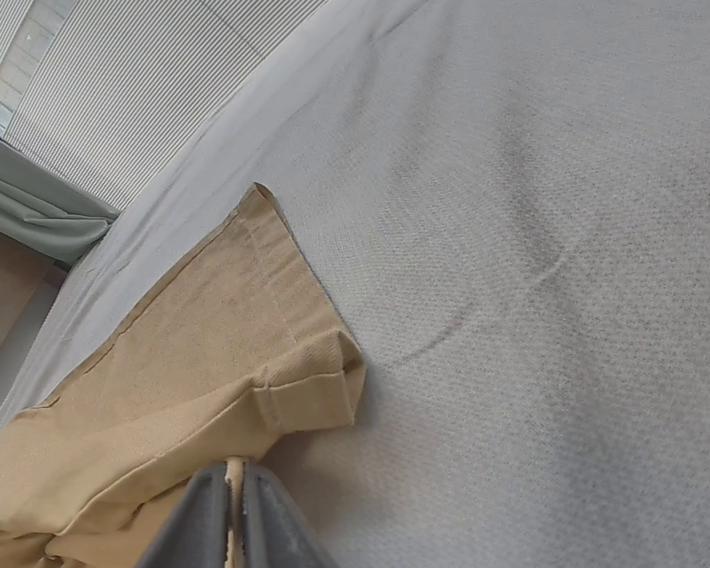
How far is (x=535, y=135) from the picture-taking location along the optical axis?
13.3 centimetres

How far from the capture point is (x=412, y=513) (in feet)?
0.285

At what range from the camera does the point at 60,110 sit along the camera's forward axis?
83.9 cm

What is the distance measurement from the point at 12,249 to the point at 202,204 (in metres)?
1.132

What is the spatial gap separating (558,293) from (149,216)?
65.5cm

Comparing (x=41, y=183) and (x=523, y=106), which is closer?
(x=523, y=106)

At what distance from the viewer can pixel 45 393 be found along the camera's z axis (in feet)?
1.219

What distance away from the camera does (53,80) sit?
2.551ft

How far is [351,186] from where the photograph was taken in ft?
0.639

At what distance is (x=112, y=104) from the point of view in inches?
35.04

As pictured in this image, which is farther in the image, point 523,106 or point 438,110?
point 438,110

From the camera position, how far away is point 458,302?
117 millimetres

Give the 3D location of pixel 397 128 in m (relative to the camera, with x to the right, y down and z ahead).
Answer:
(0.027, -0.085, 0.199)

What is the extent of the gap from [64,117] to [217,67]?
0.553m

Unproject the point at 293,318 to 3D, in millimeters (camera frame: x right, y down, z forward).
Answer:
(-25, 15, 153)

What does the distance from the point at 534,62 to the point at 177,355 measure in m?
0.241

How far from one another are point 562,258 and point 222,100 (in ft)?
3.667

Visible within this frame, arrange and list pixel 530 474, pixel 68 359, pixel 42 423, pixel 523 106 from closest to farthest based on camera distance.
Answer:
pixel 530 474, pixel 523 106, pixel 42 423, pixel 68 359

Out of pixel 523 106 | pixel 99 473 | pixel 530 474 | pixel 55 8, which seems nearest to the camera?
pixel 530 474

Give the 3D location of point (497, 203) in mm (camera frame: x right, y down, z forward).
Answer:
(51, -27, 128)

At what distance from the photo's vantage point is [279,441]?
11.7cm

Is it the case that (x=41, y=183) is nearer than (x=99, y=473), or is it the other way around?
(x=99, y=473)

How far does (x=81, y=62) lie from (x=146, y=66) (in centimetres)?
22.1
